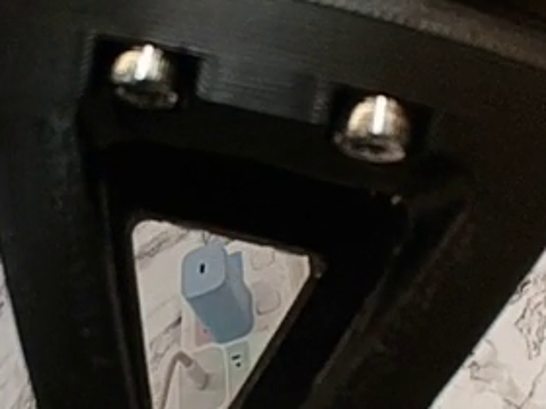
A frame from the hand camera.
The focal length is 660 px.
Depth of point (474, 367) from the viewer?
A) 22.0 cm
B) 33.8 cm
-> B
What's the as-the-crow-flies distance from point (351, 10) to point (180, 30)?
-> 1.4 cm
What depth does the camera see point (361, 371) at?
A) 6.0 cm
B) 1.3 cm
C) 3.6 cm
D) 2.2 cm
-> A
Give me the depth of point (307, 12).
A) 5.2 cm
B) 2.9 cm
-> A
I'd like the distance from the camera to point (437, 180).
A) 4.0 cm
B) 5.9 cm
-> B
